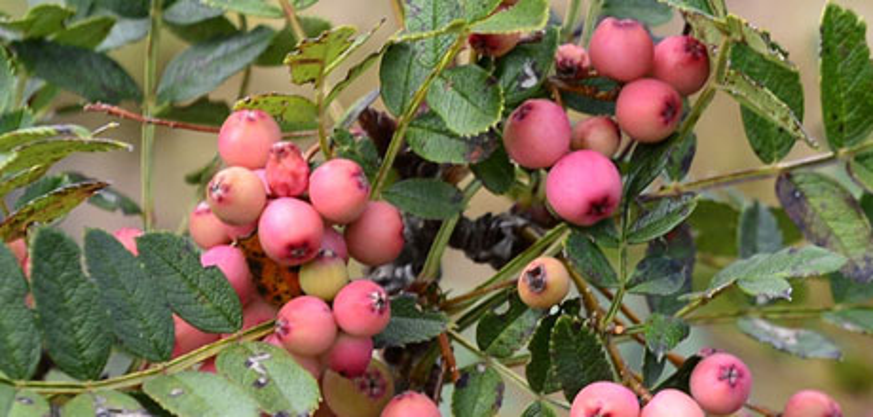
Let me know the length of the green leaf at 69,306.
A. 45 millimetres B. 20 millimetres C. 30 millimetres
B
From this photo, how wide is the unripe pink fruit at 583,188?
10 millimetres
Need depth of the green leaf at 69,306 from the camera.
A. 234 millimetres B. 132 millimetres C. 413 millimetres
A
